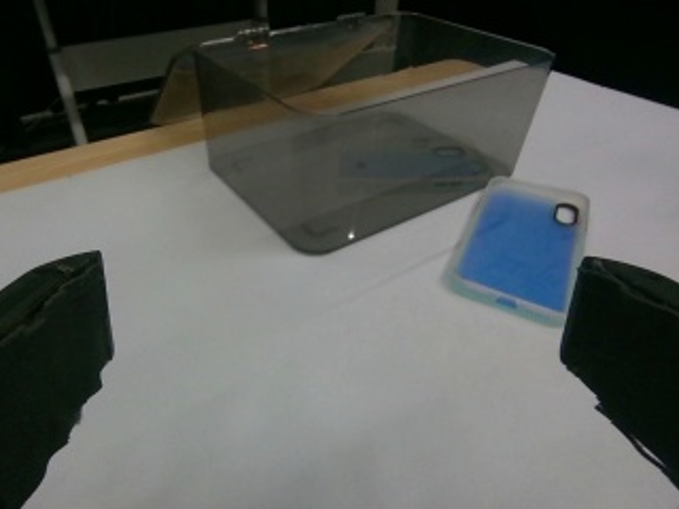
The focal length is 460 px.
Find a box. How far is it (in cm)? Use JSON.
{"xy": [370, 111], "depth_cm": 25.9}
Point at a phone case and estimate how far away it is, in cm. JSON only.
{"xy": [516, 259], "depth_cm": 31.0}
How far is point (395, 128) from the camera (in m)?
0.280
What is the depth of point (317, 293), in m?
0.284
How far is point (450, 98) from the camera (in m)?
0.292
